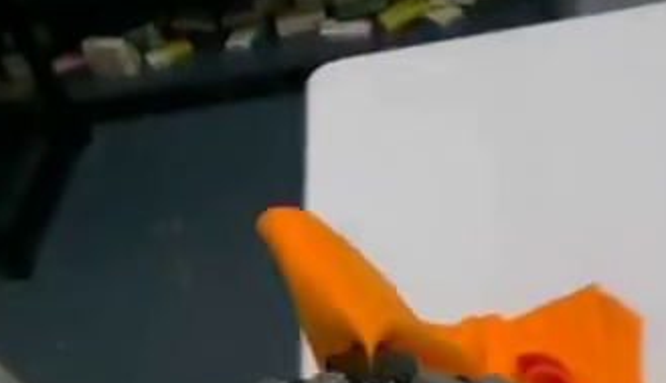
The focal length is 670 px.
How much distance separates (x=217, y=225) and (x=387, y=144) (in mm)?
1142

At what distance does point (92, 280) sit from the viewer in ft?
5.221

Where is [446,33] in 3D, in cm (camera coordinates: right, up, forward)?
(30.5, 42.4, 179.4)

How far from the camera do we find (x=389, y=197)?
50.0cm

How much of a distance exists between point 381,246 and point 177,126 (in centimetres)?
156.8

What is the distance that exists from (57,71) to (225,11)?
533mm

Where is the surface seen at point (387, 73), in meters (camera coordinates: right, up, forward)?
(0.049, 0.106, 0.605)

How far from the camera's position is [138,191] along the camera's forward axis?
1773 millimetres

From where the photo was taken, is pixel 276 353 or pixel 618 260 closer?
pixel 618 260

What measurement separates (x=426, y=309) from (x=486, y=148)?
0.150m

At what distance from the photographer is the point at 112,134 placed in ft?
6.512

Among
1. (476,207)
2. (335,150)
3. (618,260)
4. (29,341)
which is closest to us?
(618,260)

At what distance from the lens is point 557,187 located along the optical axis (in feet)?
1.545

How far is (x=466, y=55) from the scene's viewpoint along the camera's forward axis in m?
0.600

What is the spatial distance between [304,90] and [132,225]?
24.43 inches

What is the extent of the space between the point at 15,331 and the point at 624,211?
1471mm

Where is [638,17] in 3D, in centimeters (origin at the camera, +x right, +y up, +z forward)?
(27.1, 15.4, 58.7)

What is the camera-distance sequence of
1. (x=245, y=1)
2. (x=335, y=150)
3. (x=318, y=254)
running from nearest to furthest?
(x=318, y=254) < (x=335, y=150) < (x=245, y=1)

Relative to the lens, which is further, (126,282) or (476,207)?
(126,282)

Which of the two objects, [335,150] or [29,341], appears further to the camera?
[29,341]

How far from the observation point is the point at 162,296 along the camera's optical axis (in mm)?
1508

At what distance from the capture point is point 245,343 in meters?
1.376

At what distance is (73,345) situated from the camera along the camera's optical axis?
146.7 centimetres
